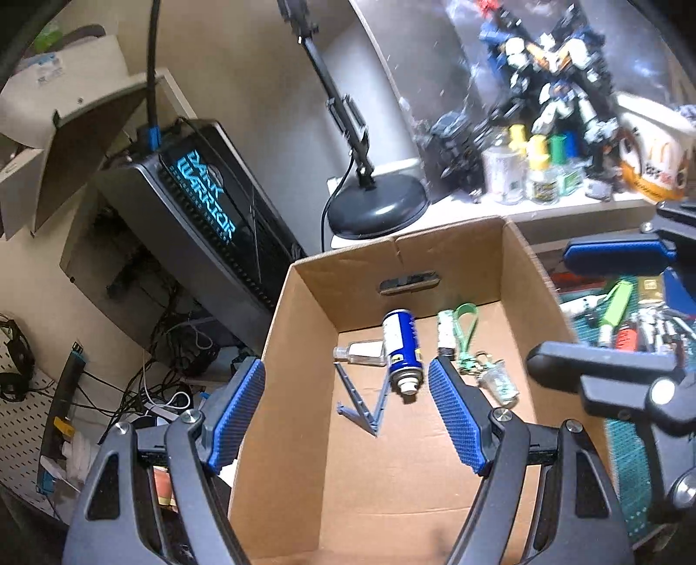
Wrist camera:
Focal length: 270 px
Distance of the surface at (380, 307) from the lens? Use a full sentence.
=> The camera sees the surface at (380, 307) at a depth of 37.9 cm.
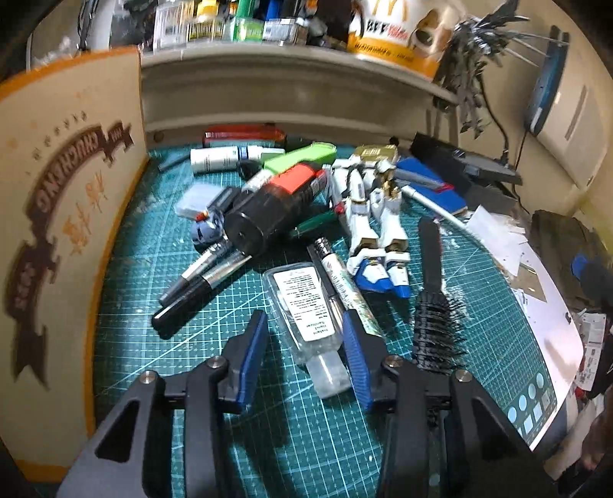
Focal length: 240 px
Distance of the surface at (249, 116) from the lens? Use a full sentence.
=> The camera sees the surface at (249, 116) at a depth of 31.0 cm.
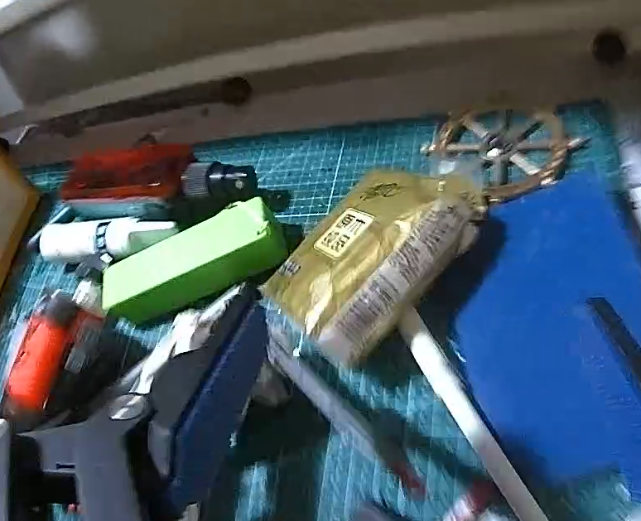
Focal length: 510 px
Distance of the surface at (64, 320) from the lens? Use a full sentence.
=> The camera sees the surface at (64, 320) at a depth of 21.6 cm.
